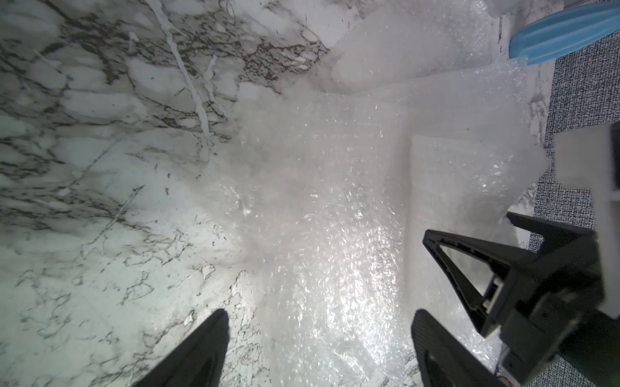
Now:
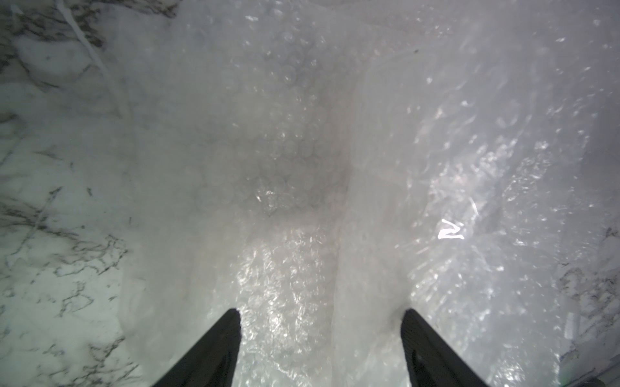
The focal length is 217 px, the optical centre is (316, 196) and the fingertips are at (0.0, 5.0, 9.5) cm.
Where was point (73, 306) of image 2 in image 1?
[135, 294]
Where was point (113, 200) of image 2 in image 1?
[185, 199]
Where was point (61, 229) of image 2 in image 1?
[137, 223]
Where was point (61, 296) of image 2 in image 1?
[126, 285]
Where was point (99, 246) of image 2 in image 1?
[167, 239]
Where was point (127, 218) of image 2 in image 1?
[194, 216]
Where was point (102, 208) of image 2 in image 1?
[174, 206]
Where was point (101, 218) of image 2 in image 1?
[172, 215]
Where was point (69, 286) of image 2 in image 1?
[135, 275]
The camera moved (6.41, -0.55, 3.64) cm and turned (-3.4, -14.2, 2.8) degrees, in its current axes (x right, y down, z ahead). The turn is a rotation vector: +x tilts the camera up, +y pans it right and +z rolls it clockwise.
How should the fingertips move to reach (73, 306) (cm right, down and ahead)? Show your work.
Match in image 1: (135, 294)
Lens distortion: small
With the camera's turn undone = (135, 294) rotated by (3.4, 14.2, -2.8) degrees = (218, 272)
Parallax in x = 218 - 73 = 145 px
Pixels from centre = 218 - 316 = -98 px
Depth = (focal length * move right - pixels from centre * move ahead) / parallax = (217 * 6.41 - (-98) * 3.64) / 145 = (1390.97 - (-356.72)) / 145 = 1747.69 / 145 = 12.1 cm
Right of the camera: about -13.7 cm
Down from the camera: about 5.7 cm
From the fingertips = (right, down, depth) - fingertips = (-13.7, 5.7, 12.1) - (0.0, 5.0, 9.5) = (-13.7, 0.7, 2.6) cm
Between the fingers? no
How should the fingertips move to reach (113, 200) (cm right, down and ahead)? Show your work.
Match in image 1: (185, 199)
Lens distortion: small
With the camera's turn undone = (185, 199) rotated by (3.4, 14.2, -2.8) degrees = (250, 191)
Parallax in x = 250 - 113 = 137 px
Pixels from centre = 250 - 316 = -66 px
Depth = (focal length * move right - pixels from centre * move ahead) / parallax = (217 * 6.41 - (-66) * 3.64) / 137 = (1390.97 - (-240.24)) / 137 = 1631.21 / 137 = 11.9 cm
Right of the camera = (x - centre x) * depth / focal length = (113 - 316) * 11.9 / 217 = -11.1 cm
Down from the camera = (y - centre y) * depth / focal length = (200 - 196) * 11.9 / 217 = 0.2 cm
From the fingertips = (right, down, depth) - fingertips = (-11.1, 0.2, 11.9) - (0.0, 5.0, 9.5) = (-11.1, -4.8, 2.4) cm
Between the fingers? no
